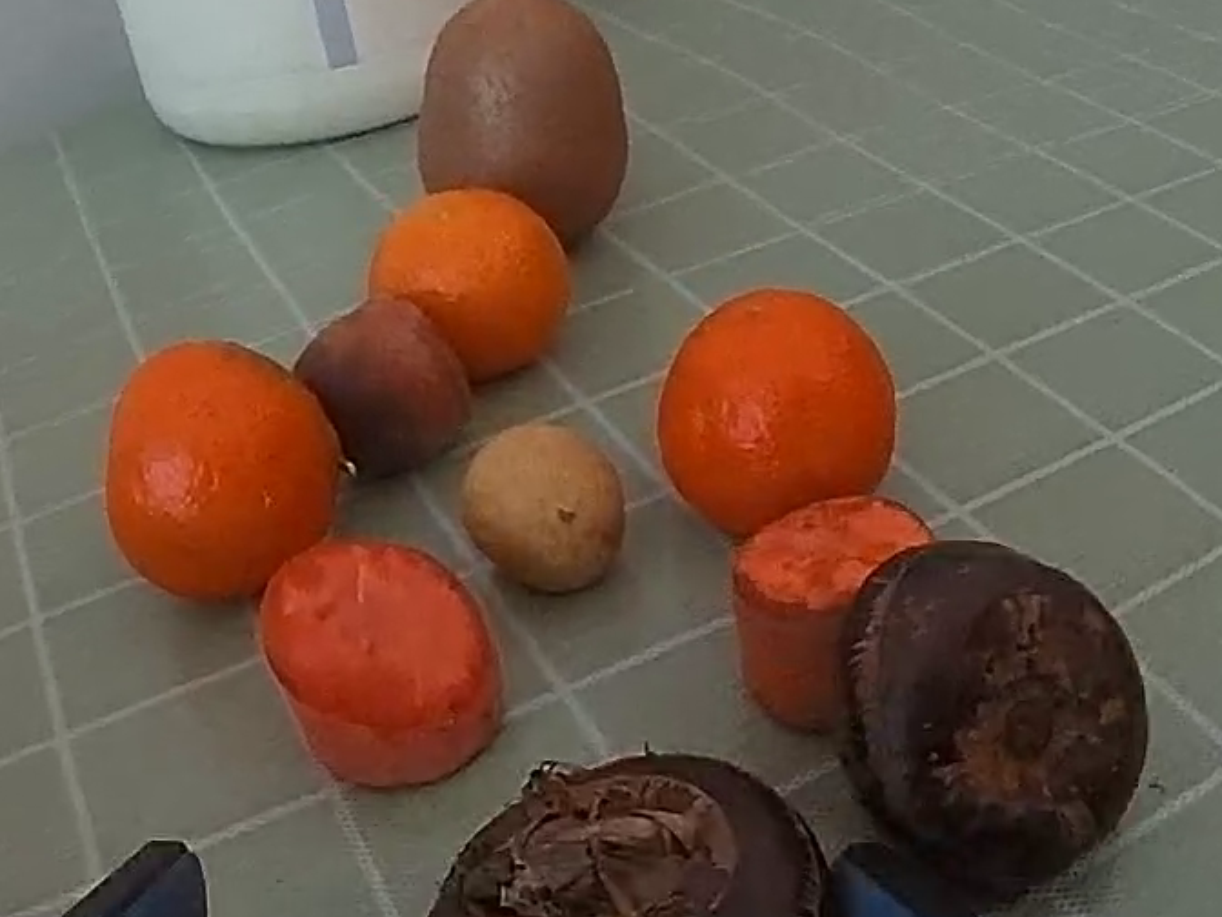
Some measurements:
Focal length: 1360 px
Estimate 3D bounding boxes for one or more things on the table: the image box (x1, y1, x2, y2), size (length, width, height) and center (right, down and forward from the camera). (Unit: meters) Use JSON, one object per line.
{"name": "orange carrot piece", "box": [258, 539, 502, 788], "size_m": [0.029, 0.026, 0.026], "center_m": [-0.031, 0.031, 0.186]}

